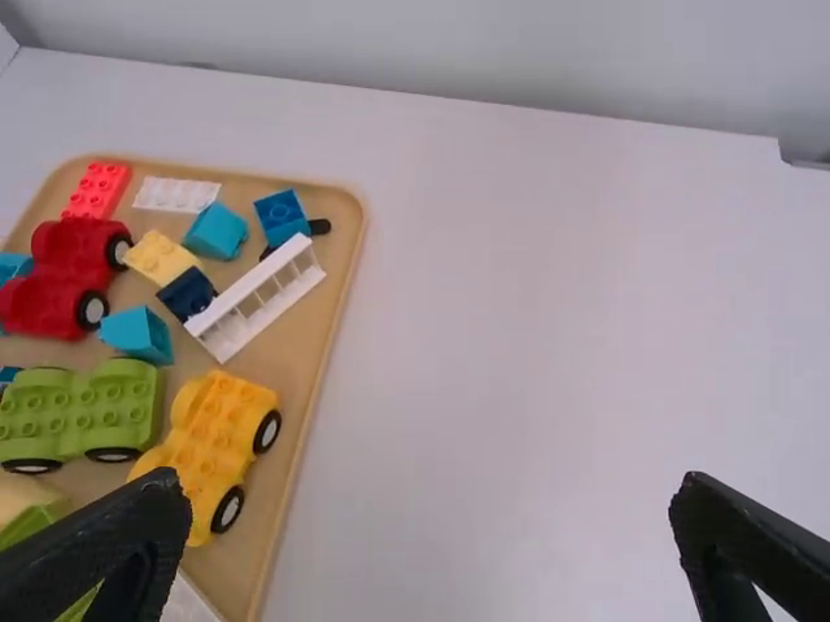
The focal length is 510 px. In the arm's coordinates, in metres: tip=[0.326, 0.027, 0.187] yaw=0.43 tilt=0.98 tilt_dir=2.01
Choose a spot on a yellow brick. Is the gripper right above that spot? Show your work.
Yellow brick: pixel (160, 257)
Spot straight below the gripper: (436, 569)
Error right in the picture ~ -0.195 m
Error up in the picture ~ 0.199 m
Picture right, in the arm's axes = (cos(yaw), sin(yaw)) = (cos(0.43), sin(0.43)) = (0.909, 0.417)
Picture up, in the arm's axes = (-sin(yaw), cos(yaw)) = (-0.417, 0.909)
Move = error right * picture right + error up * picture up = -0.195 * (0.909, 0.417) + 0.199 * (-0.417, 0.909) = (-0.260, 0.100) m
Target = tip + move = (0.326, 0.027) + (-0.260, 0.100) = (0.066, 0.127) m
Distance to move = sqrt((-0.260)**2 + 0.100**2) = 0.279 m
Lined up (within 0.02 m)? 0.279 >= 0.02, so no
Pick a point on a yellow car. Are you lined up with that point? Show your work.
Yellow car: pixel (223, 434)
Spot straight below the gripper: (436, 569)
Error right in the picture ~ -0.126 m
Error up in the picture ~ 0.071 m
Picture right, in the arm's axes = (cos(yaw), sin(yaw)) = (cos(0.43), sin(0.43)) = (0.909, 0.417)
Picture up, in the arm's axes = (-sin(yaw), cos(yaw)) = (-0.417, 0.909)
Move = error right * picture right + error up * picture up = -0.126 * (0.909, 0.417) + 0.071 * (-0.417, 0.909) = (-0.144, 0.012) m
Target = tip + move = (0.326, 0.027) + (-0.144, 0.012) = (0.182, 0.039) m
Distance to move = sqrt((-0.144)**2 + 0.012**2) = 0.144 m
Lined up (within 0.02 m)? 0.144 >= 0.02, so no
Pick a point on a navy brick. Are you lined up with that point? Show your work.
Navy brick: pixel (188, 293)
Spot straight below the gripper: (436, 569)
Error right in the picture ~ -0.161 m
Error up in the picture ~ 0.162 m
Picture right, in the arm's axes = (cos(yaw), sin(yaw)) = (cos(0.43), sin(0.43)) = (0.909, 0.417)
Picture up, in the arm's axes = (-sin(yaw), cos(yaw)) = (-0.417, 0.909)
Move = error right * picture right + error up * picture up = -0.161 * (0.909, 0.417) + 0.162 * (-0.417, 0.909) = (-0.214, 0.080) m
Target = tip + move = (0.326, 0.027) + (-0.214, 0.080) = (0.112, 0.107) m
Distance to move = sqrt((-0.214)**2 + 0.080**2) = 0.228 m
Lined up (within 0.02 m)? 0.228 >= 0.02, so no
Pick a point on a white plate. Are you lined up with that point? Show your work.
White plate: pixel (177, 195)
Spot straight below the gripper: (436, 569)
Error right in the picture ~ -0.202 m
Error up in the picture ~ 0.267 m
Picture right, in the arm's axes = (cos(yaw), sin(yaw)) = (cos(0.43), sin(0.43)) = (0.909, 0.417)
Picture up, in the arm's axes = (-sin(yaw), cos(yaw)) = (-0.417, 0.909)
Move = error right * picture right + error up * picture up = -0.202 * (0.909, 0.417) + 0.267 * (-0.417, 0.909) = (-0.295, 0.158) m
Target = tip + move = (0.326, 0.027) + (-0.295, 0.158) = (0.031, 0.185) m
Distance to move = sqrt((-0.295)**2 + 0.158**2) = 0.335 m
Lined up (within 0.02 m)? 0.335 >= 0.02, so no
